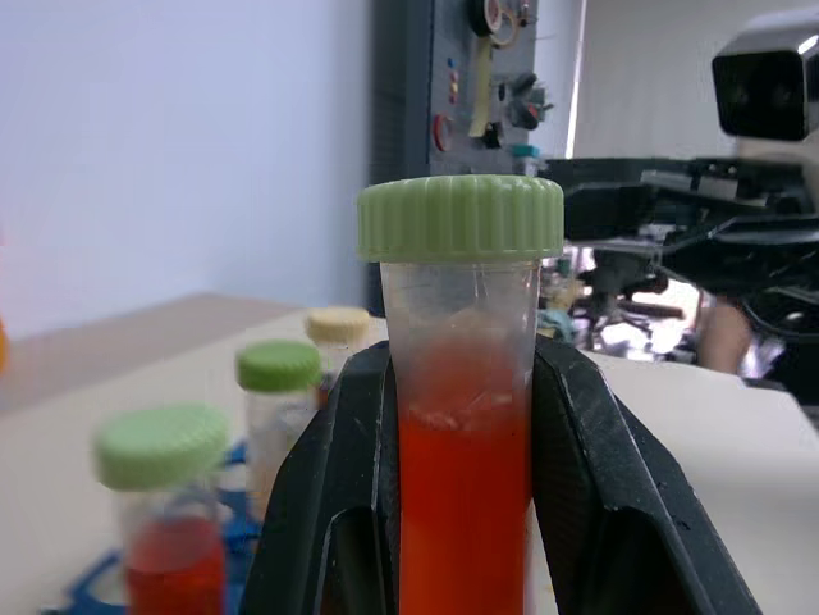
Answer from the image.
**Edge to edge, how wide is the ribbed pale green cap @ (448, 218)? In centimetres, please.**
1.2 centimeters

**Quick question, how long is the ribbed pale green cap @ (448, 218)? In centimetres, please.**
3.2 centimeters

